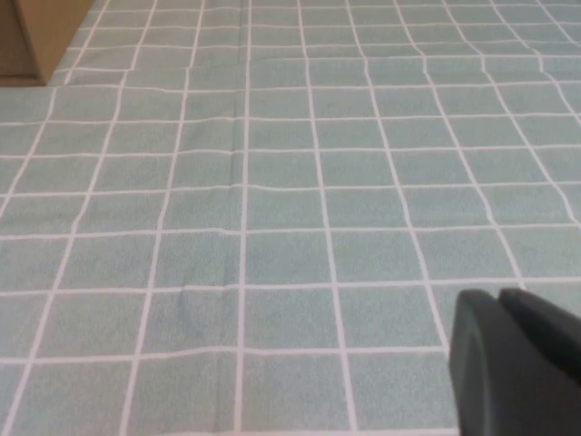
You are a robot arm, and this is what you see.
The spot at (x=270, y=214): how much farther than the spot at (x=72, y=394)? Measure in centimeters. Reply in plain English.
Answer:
It's 8.8cm farther away.
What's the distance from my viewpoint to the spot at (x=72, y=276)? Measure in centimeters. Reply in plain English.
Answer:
Close to 29.1cm.
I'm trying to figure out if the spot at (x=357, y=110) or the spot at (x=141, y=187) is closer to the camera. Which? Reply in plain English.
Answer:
That would be the spot at (x=141, y=187).
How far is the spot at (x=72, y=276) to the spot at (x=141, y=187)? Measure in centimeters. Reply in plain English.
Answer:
Around 7.8cm.
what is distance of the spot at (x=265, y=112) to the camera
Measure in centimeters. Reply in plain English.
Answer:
That's 41.4cm.
